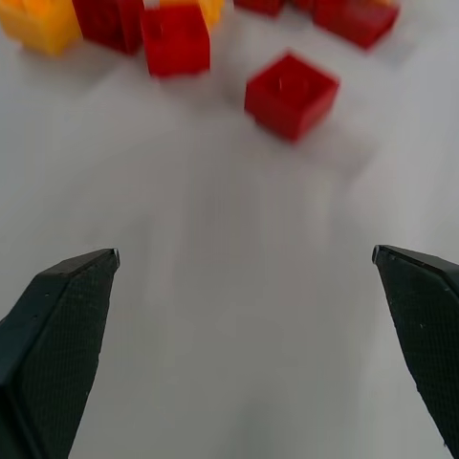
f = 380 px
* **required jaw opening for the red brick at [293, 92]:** 1.6 inches
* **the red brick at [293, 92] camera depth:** 7.2 inches
